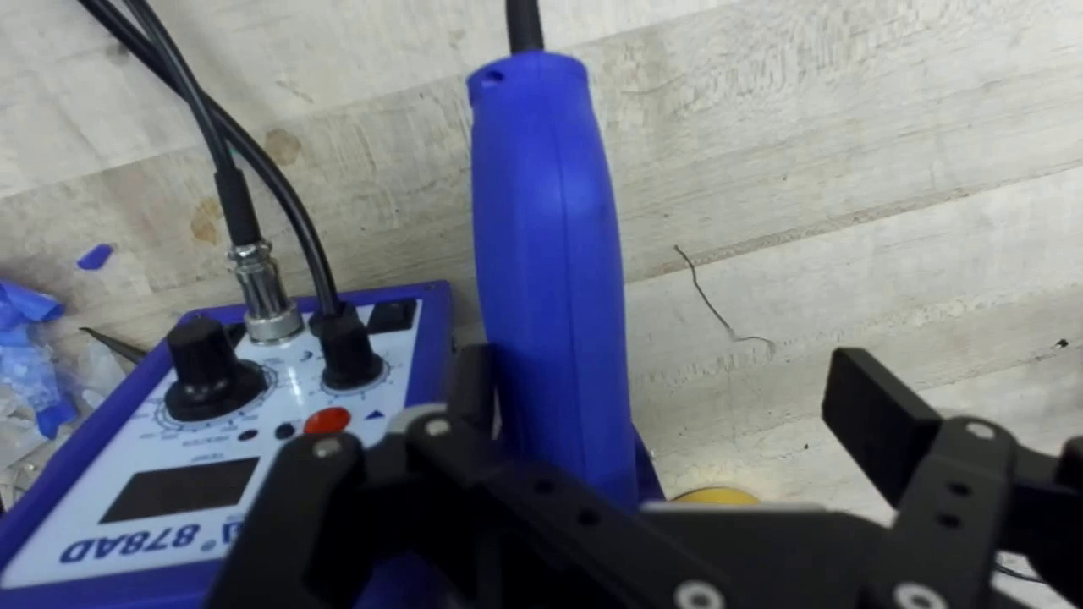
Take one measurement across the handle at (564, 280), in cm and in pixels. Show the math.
Physical size ≈ 3.7 cm
Opposite edges: (478, 291), (622, 274)
Size in the image = √((622 - 478)² + (291 - 274)²) = 145 px
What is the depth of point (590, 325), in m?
0.146
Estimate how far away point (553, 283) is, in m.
0.142
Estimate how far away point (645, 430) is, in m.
0.288
